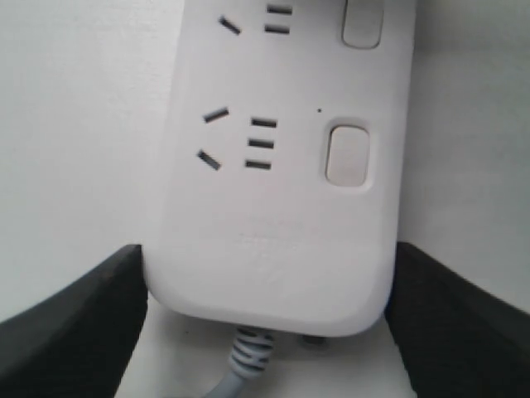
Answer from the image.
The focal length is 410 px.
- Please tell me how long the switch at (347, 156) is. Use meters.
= 0.016
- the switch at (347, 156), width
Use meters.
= 0.011
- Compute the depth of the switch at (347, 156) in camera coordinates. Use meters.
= 0.110
